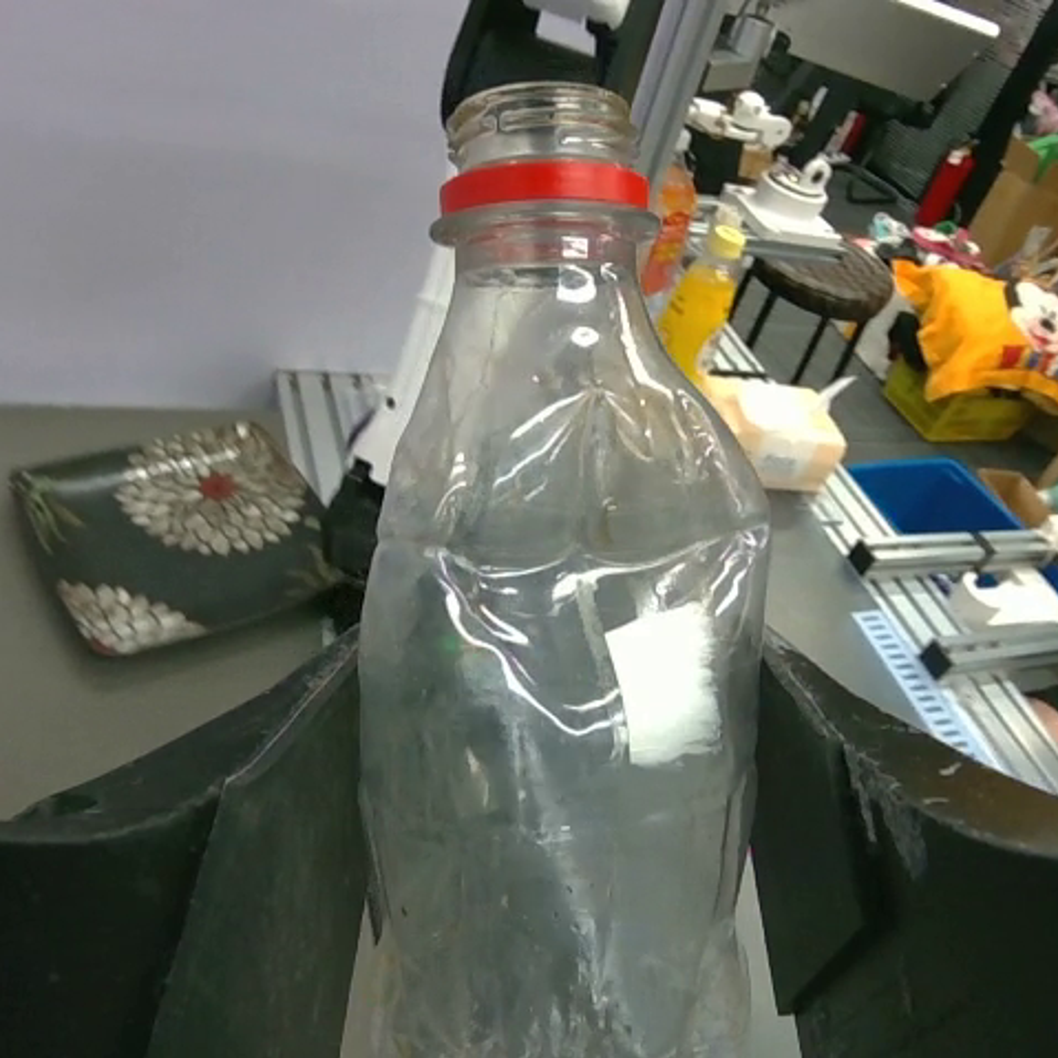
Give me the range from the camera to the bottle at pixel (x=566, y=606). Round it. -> 4 inches.
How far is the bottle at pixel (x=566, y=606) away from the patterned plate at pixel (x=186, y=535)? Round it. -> 24 inches.
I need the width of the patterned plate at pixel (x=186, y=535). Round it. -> 8 inches.
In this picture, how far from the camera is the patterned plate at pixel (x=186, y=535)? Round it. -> 25 inches.
